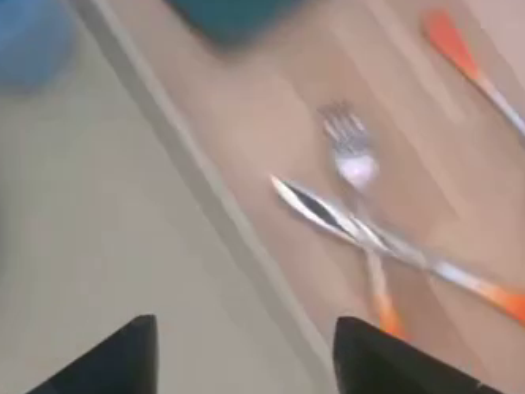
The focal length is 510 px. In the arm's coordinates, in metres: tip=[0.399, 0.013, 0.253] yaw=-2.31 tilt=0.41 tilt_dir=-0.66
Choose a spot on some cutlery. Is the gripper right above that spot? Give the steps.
Cutlery: at (410, 249)
Going straight down, the gripper lands at: (228, 301)
Offset right in the picture ≈ 0.129 m
Offset up in the picture ≈ 0.038 m
Picture right, in the arm's axes = (cos(yaw), sin(yaw)) = (cos(-2.31), sin(-2.31)) = (-0.674, -0.739)
Picture up, in the arm's axes = (-sin(yaw), cos(yaw)) = (0.739, -0.674)
Move = offset right · picture right + offset up · picture up = 0.129 · (-0.674, -0.739) + 0.038 · (0.739, -0.674) = (-0.059, -0.121) m
Target = tip + move = (0.399, 0.013) + (-0.059, -0.121) = (0.340, -0.108) m
Length of the move = √((-0.059)² + (-0.121)²) = 0.135 m
Lined up (within 0.02 m)? 0.135 ≥ 0.02, so no
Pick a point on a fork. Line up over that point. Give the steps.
Fork: at (348, 152)
Going straight down, the gripper lands at: (228, 301)
Offset right in the picture ≈ 0.086 m
Offset up in the picture ≈ 0.107 m
Picture right, in the arm's axes = (cos(yaw), sin(yaw)) = (cos(-2.31), sin(-2.31)) = (-0.674, -0.739)
Picture up, in the arm's axes = (-sin(yaw), cos(yaw)) = (0.739, -0.674)
Move = offset right · picture right + offset up · picture up = 0.086 · (-0.674, -0.739) + 0.107 · (0.739, -0.674) = (0.021, -0.136) m
Target = tip + move = (0.399, 0.013) + (0.021, -0.136) = (0.420, -0.123) m
Length of the move = √(0.021² + (-0.136)²) = 0.138 m
Lined up already (within 0.02 m)? 0.138 ≥ 0.02, so no
